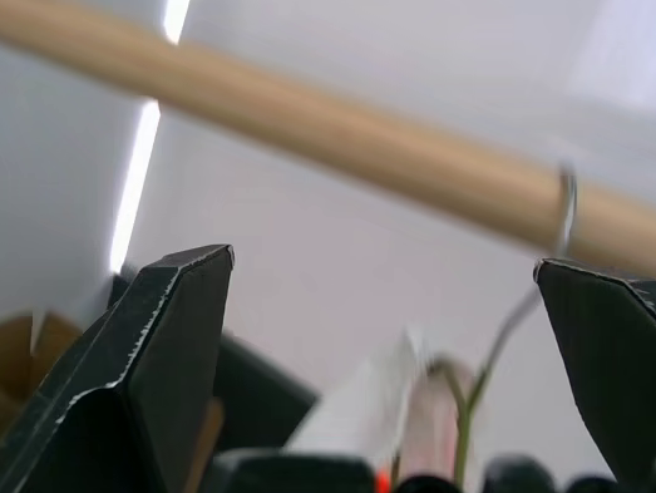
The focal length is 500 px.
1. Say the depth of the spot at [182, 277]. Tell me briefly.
Depth: 0.078 meters.
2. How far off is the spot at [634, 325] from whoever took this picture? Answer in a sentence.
I'd estimate 0.073 meters.
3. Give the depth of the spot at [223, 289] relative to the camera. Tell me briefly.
Estimated at 0.103 meters.
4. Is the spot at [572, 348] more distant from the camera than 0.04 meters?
yes
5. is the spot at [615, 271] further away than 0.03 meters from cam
yes
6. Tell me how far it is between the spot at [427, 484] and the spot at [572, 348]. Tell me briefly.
0.047 meters or so.
